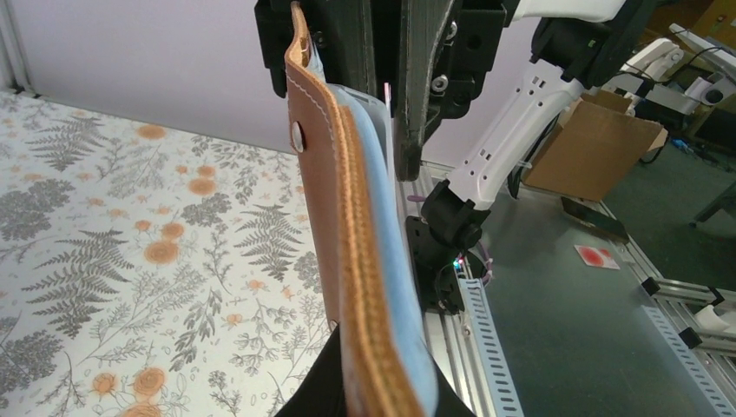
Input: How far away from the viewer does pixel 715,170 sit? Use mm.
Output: 3862 mm
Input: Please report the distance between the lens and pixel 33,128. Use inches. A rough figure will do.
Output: 24 in
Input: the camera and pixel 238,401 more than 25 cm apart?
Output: Yep
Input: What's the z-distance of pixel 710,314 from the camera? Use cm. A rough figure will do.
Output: 67 cm
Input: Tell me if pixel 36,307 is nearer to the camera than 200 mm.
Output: Nope
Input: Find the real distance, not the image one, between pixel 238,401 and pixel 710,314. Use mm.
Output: 798 mm
